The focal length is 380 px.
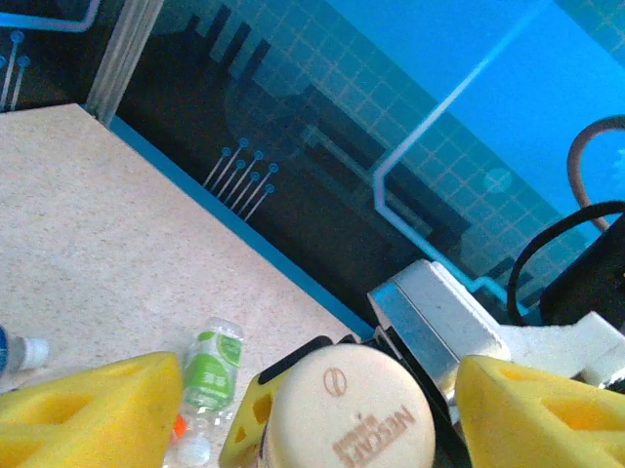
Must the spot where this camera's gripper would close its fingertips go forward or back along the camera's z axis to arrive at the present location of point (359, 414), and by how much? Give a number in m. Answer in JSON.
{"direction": "back", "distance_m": 0.022}

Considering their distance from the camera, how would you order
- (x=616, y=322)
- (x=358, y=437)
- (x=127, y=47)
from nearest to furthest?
(x=358, y=437) < (x=616, y=322) < (x=127, y=47)

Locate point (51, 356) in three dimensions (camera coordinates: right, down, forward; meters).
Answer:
(-0.276, 0.130, 0.397)

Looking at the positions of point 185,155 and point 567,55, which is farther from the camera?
point 185,155

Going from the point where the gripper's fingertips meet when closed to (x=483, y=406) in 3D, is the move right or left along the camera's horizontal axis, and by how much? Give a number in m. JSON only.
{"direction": "right", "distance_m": 0.034}

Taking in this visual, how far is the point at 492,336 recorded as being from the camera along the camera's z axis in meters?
0.108

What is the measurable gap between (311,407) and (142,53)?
0.791m

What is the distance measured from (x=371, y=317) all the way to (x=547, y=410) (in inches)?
30.15

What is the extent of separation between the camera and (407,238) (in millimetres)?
715

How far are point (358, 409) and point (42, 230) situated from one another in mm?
550

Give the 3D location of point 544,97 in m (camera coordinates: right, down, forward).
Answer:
(0.347, -0.203, 0.563)

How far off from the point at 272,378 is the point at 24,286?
1.332 ft

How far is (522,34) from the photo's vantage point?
0.536m

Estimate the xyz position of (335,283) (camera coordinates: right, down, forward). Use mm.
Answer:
(48, 104, 796)

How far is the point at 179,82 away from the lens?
703 millimetres

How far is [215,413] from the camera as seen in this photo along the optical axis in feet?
1.494

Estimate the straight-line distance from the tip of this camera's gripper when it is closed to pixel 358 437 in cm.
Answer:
2.5

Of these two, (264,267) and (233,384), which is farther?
(264,267)

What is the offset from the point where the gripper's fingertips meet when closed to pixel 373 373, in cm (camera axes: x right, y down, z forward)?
(1.1, -0.6, -1.7)

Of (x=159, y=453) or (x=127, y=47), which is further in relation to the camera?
(x=127, y=47)

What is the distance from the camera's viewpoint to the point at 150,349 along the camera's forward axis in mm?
471

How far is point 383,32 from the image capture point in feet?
1.911

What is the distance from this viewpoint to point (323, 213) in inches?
29.02

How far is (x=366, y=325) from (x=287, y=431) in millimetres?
775

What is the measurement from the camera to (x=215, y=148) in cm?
74.2

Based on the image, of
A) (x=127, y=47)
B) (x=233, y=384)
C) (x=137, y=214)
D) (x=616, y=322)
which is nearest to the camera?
(x=616, y=322)

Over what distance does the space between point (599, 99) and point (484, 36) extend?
0.622 feet
